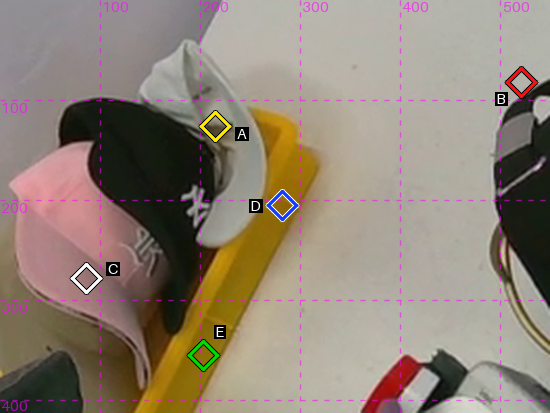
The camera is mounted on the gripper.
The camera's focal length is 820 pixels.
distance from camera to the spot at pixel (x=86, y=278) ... 671 millimeters
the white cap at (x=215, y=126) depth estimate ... 787 millimeters
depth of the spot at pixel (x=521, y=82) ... 653 millimeters
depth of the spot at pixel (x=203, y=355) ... 726 millimeters
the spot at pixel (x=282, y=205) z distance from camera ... 742 millimeters
